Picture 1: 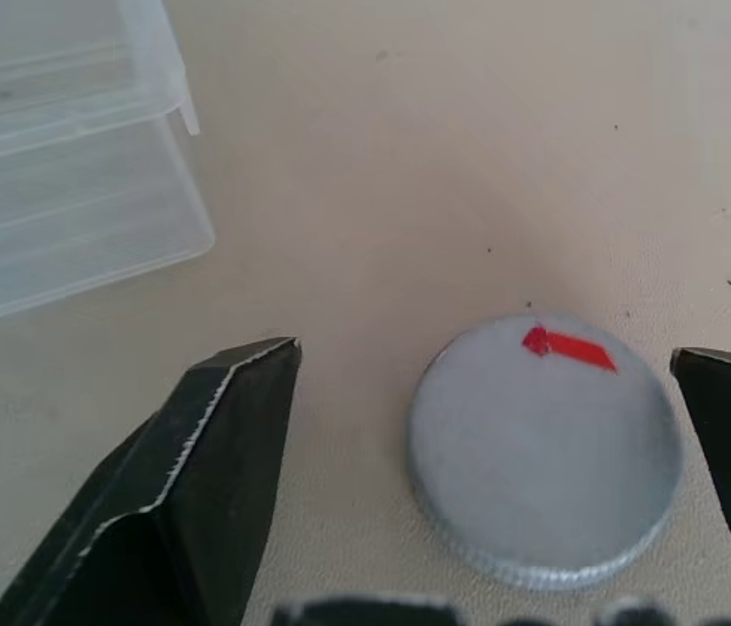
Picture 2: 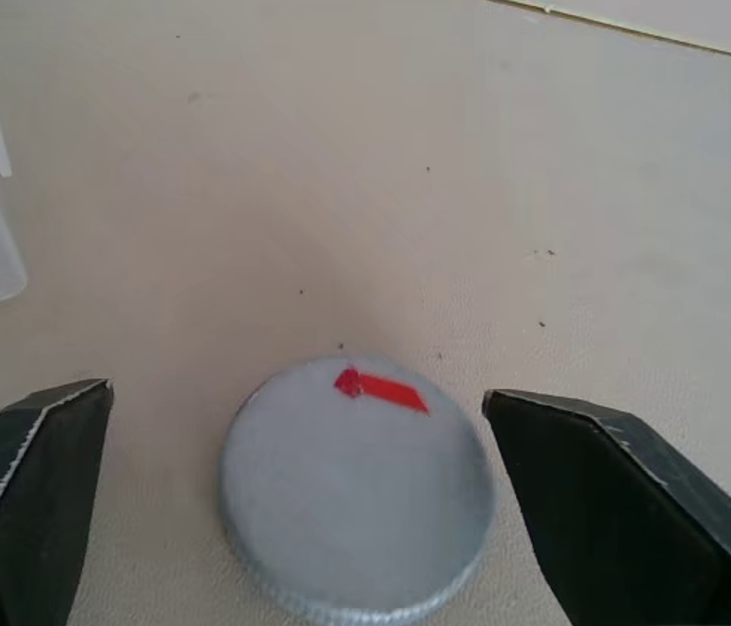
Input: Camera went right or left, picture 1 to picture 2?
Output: right
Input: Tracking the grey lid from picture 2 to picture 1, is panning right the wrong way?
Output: no
